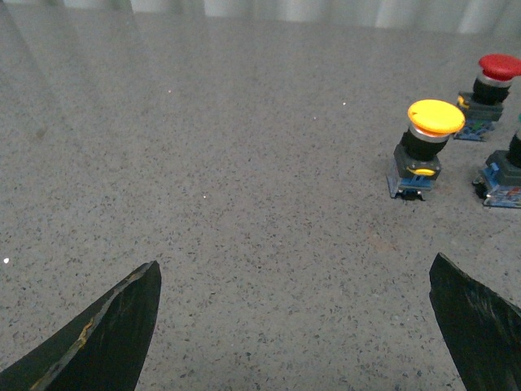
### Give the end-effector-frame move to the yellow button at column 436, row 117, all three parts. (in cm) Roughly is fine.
Right: 12 cm, then up: 1 cm, then forward: 15 cm.

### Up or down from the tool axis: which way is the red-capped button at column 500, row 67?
Up.

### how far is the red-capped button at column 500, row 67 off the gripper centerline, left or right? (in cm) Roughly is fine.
Right: 20 cm.

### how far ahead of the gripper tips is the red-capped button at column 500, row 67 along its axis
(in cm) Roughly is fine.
23 cm.

